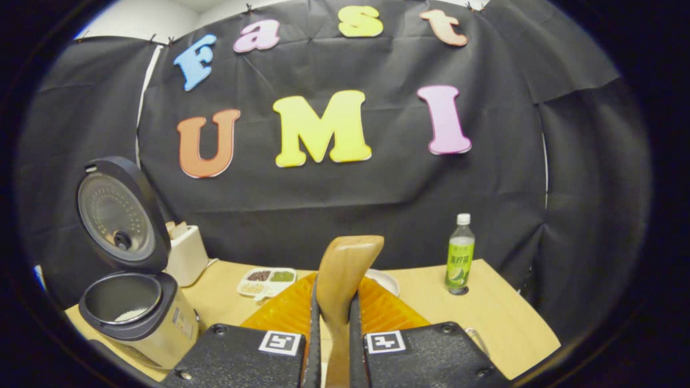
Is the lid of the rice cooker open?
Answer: Yes, the rice cooker's lid is standing open.
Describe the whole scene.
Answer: A gripper holds a wooden utensil over a pale wooden table, with an appliance on the left, a divided dish of small foods near the middle and a green-labelled bottle on the right. Behind the table hangs a black cloth with colourful letters spelling "Fast UMI".
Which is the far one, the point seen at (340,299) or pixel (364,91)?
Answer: Pixel (364,91)
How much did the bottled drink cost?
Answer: Can't tell from the photo.
